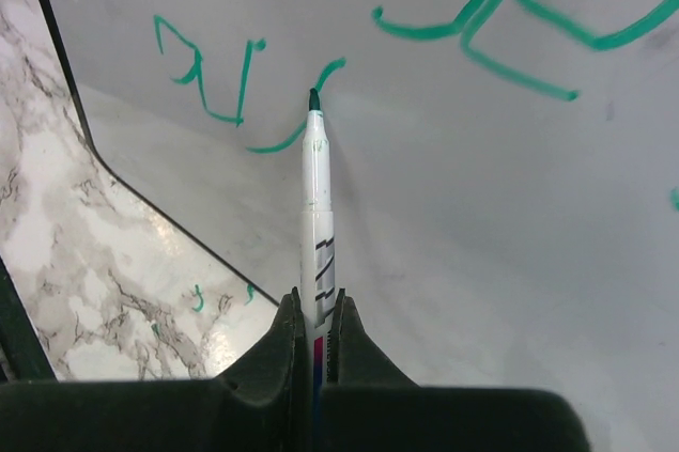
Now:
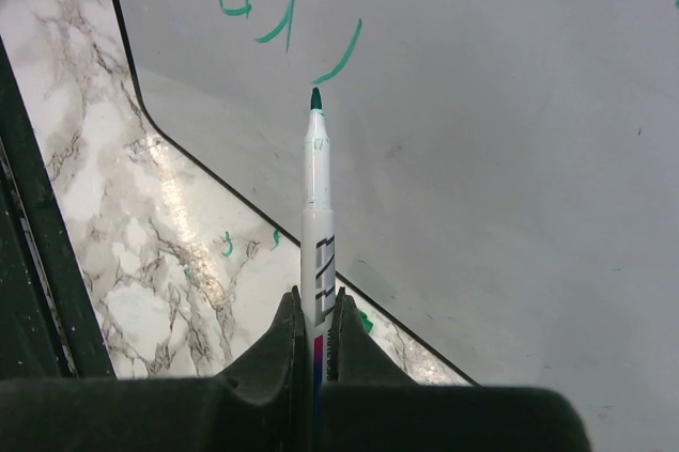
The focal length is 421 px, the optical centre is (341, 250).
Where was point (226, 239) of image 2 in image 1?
[196, 293]
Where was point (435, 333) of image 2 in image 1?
hidden
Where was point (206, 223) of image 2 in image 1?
[174, 276]
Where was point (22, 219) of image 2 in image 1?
out of view
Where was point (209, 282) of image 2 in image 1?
[179, 338]
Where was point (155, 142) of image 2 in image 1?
[110, 183]
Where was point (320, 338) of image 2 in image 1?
on the gripper
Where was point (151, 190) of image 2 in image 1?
[109, 239]
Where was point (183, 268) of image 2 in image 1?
[150, 324]
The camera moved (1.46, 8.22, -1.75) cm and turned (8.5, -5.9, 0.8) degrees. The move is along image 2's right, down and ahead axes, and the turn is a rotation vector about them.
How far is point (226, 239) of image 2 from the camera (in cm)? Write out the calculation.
Same point in image 1: (196, 293)
Lens distortion: small
Corrected for the turn = (196, 293) rotated by (-8.5, 5.9, -0.8) degrees = (241, 357)
Parallax in y = 357 - 239 = 118 px
Pixels from centre = 357 - 250 = 107 px
Depth = (focal length · move down - pixels from centre · move ahead) / parallax = (421 · 8.22 - 107 · (-1.75)) / 118 = (3460.62 - (-187.25)) / 118 = 3647.87 / 118 = 30.9 cm
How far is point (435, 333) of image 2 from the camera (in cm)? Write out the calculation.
Same point in image 1: hidden, so can't triangulate
Depth ≈ 29.3 cm
